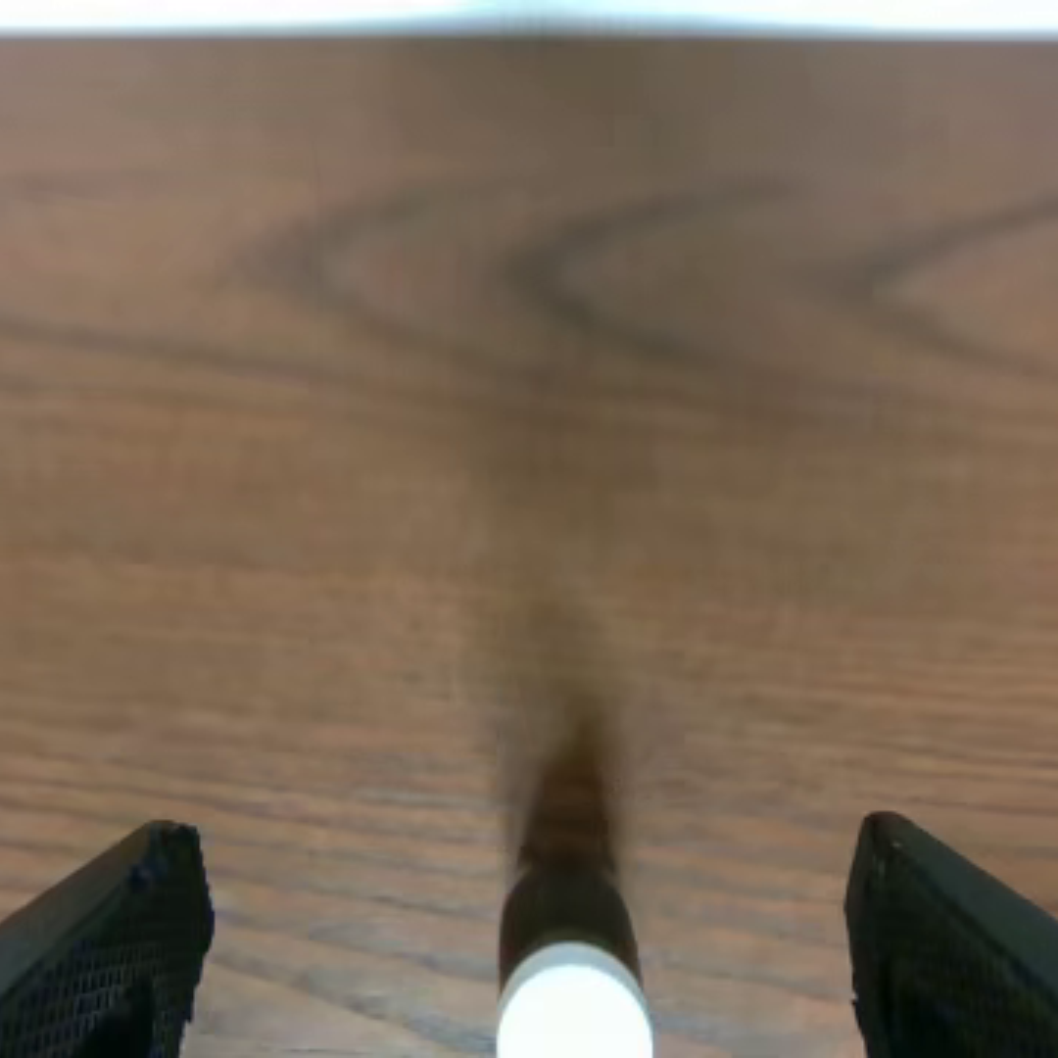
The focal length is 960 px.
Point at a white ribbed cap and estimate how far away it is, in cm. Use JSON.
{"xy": [571, 1009], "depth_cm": 17.9}
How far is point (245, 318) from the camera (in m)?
0.336
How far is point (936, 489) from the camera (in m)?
0.310
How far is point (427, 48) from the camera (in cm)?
35.6
